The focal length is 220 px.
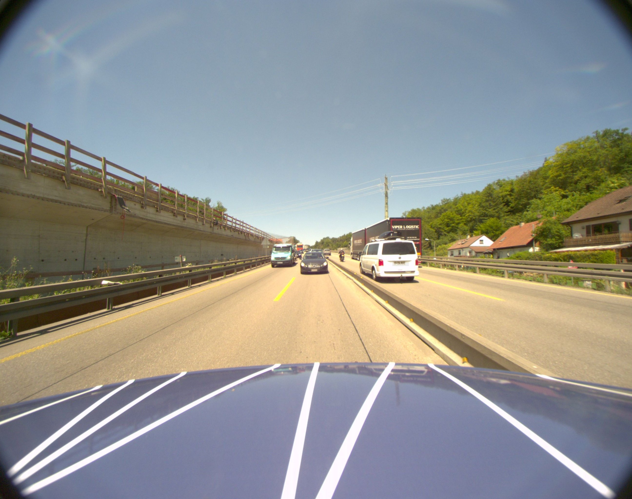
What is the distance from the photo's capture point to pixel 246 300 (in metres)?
7.58

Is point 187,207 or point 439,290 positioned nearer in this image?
point 439,290

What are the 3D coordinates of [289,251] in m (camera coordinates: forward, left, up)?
(22.28, 2.75, 0.01)

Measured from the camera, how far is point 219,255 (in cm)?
2379

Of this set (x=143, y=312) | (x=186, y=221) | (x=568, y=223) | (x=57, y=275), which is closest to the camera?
(x=143, y=312)

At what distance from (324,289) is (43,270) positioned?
34.8 feet

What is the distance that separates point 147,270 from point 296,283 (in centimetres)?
765

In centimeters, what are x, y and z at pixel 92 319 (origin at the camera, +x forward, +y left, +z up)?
(594, 601, -179)

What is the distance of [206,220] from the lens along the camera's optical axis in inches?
734

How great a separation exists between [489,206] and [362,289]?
8121cm

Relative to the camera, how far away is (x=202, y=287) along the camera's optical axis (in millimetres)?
10777

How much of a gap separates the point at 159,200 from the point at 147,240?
2655 millimetres

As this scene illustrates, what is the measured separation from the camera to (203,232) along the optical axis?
18139 mm

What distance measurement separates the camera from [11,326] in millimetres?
4049

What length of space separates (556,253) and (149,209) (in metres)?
39.8

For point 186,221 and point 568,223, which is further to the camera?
point 568,223

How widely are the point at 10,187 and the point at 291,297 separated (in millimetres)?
9057

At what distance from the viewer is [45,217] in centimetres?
793

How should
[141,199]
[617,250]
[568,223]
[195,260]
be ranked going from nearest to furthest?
[141,199] → [195,260] → [617,250] → [568,223]

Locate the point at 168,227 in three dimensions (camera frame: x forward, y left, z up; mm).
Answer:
(13722, 9228, 1516)

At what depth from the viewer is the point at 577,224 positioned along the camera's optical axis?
26458mm

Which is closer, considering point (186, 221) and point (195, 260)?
point (186, 221)

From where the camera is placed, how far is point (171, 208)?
13790mm
